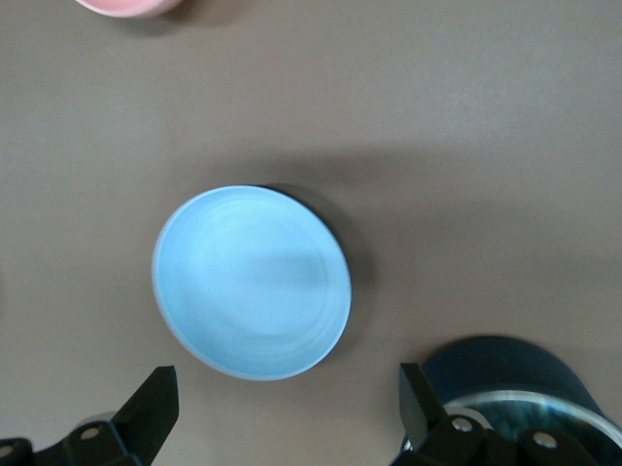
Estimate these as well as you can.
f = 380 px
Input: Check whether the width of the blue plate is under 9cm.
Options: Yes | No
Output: No
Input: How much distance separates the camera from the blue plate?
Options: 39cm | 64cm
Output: 39cm
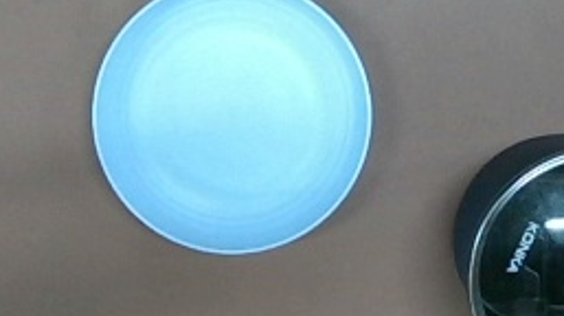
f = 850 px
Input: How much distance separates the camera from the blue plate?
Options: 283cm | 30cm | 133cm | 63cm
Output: 63cm
